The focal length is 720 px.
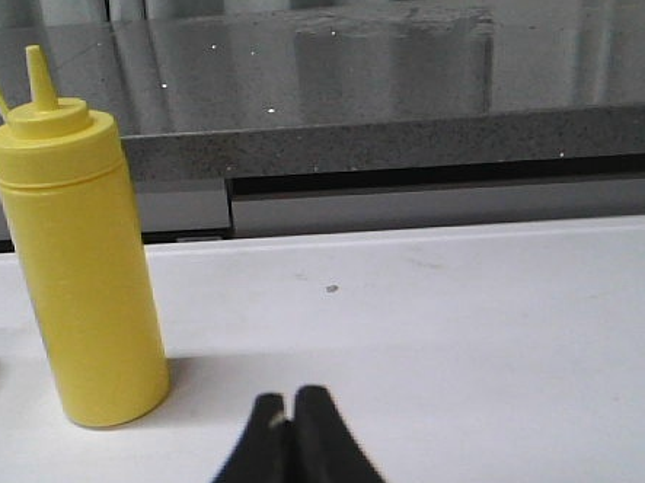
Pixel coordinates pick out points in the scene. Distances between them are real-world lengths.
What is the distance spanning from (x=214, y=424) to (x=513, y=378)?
0.17 m

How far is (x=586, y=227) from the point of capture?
57.9cm

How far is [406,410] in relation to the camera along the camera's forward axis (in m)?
0.39

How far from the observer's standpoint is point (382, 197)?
1.967ft

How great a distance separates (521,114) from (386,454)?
0.30m

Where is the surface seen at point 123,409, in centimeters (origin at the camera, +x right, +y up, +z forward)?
(-10.9, -9.2, 38.8)

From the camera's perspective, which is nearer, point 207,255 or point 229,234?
point 207,255

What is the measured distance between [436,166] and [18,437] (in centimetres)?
37.4

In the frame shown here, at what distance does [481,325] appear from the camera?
46.4 cm

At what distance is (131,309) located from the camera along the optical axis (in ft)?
1.22

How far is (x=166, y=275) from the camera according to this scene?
550 millimetres

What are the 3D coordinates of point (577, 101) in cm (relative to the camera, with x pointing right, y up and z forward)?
(19.6, 10.8, 56.6)

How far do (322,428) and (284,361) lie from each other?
13.66 inches

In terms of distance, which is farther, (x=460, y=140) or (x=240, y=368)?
(x=460, y=140)

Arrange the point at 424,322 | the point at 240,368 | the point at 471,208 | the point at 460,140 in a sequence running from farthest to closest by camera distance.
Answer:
the point at 471,208
the point at 460,140
the point at 424,322
the point at 240,368

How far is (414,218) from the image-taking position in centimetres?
60.8

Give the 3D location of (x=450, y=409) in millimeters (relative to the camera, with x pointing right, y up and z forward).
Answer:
(69, -91, 393)

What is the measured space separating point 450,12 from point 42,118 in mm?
760

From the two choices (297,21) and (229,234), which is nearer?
(229,234)

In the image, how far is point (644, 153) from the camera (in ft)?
1.85

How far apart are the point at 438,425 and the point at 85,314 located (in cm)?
19.2

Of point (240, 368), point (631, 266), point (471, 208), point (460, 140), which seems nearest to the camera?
point (240, 368)

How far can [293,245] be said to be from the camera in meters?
0.58
